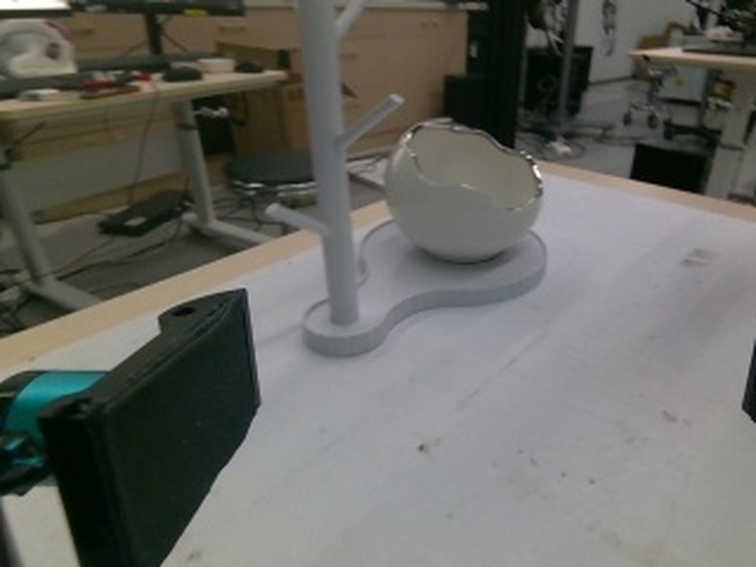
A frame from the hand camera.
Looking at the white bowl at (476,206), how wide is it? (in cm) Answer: 12 centimeters
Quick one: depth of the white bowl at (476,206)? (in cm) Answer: 38 centimeters
